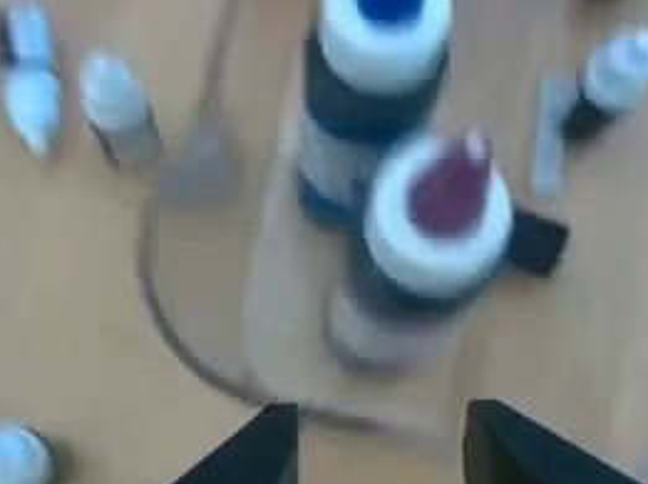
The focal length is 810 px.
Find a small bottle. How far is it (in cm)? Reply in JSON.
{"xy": [621, 63], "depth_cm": 23.3}
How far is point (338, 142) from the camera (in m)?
0.201
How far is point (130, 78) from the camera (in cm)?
23.3
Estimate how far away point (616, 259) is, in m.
0.264
